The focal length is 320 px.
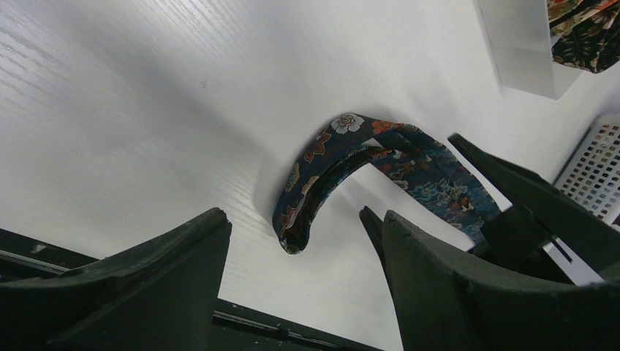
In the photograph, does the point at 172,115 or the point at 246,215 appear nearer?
the point at 172,115

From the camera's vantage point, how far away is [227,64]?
0.631ft

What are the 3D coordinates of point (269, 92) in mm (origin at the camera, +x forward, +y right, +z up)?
(215, -30, 59)

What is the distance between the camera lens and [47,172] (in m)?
0.171

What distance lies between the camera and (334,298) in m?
0.380

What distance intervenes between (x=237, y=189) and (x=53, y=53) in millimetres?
130

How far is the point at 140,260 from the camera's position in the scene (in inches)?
3.33

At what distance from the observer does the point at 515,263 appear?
0.217m

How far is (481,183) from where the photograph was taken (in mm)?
401

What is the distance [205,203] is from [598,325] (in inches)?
8.78

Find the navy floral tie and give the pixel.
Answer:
[352,156]

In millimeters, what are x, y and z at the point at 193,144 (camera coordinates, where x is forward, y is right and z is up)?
(205, -78, 23)

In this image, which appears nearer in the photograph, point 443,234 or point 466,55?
point 466,55

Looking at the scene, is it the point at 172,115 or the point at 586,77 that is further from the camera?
the point at 586,77

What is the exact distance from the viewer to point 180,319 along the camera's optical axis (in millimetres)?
98

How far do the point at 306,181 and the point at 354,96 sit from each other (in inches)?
3.13

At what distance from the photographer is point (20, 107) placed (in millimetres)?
153

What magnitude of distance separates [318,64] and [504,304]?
0.663 ft
